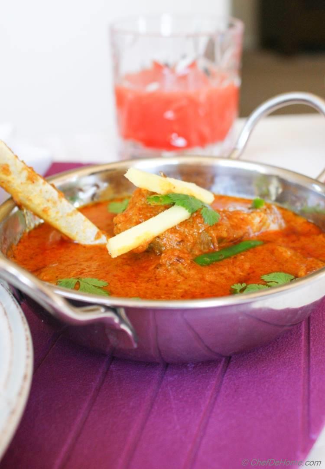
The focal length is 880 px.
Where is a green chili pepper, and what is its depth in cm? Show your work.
Location: (226, 252)
Edge pixels: (194, 261), (262, 241)
Size in the image = √((262 - 194)² + (261 - 241)²) = 71 px
Actual size ≈ 3.1 cm
Distance = focal length · actual size / size in the image = 880 · 3.1 / 71 = 38.4 cm
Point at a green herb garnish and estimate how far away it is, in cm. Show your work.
Location: (186, 204)
Edge pixels: (149, 195), (219, 216)
Size in the image = √((219 - 149)² + (216 - 195)²) = 73 px
Actual size ≈ 3.1 cm
Distance = focal length · actual size / size in the image = 880 · 3.1 / 73 = 37.4 cm
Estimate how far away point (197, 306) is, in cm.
30.7
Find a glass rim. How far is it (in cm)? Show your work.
Location: (204, 32)
Edge pixels: (109, 25), (243, 23)
Size in the image = √((243 - 109)² + (25 - 23)²) = 134 px
Actual size ≈ 9.4 cm
Distance = focal length · actual size / size in the image = 880 · 9.4 / 134 = 61.7 cm
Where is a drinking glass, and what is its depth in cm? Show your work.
Location: (176, 83)
Edge pixels: (168, 155), (183, 15)
Size in the image = √((183 - 168)² + (155 - 15)²) = 141 px
Actual size ≈ 9.2 cm
Distance = focal length · actual size / size in the image = 880 · 9.2 / 141 = 57.4 cm
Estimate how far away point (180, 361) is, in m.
0.335
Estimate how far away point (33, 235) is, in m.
0.410
